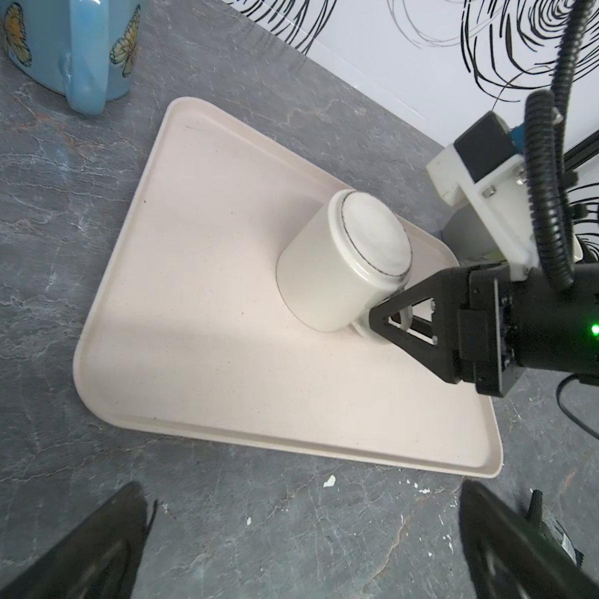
- To narrow the gap between the white mug at x=343, y=269 and the handle at x=86, y=73 by nudging only the handle at x=86, y=73, which side of the handle at x=86, y=73 do you touch, right or left, in the camera's view?
= left
- If the gripper moved sideways into the handle at x=86, y=73, which side of the gripper, left or right, would trail behind the contact, as the camera sees it?
= right
- Counting pixel rows from the top of the image, which of the handle at x=86, y=73 or the white mug at x=343, y=269 has the higher row index?
= the white mug
- If the beige plastic tray at x=199, y=360 were pushed a little toward the right edge of the frame, would it get farther from the centre?
= no
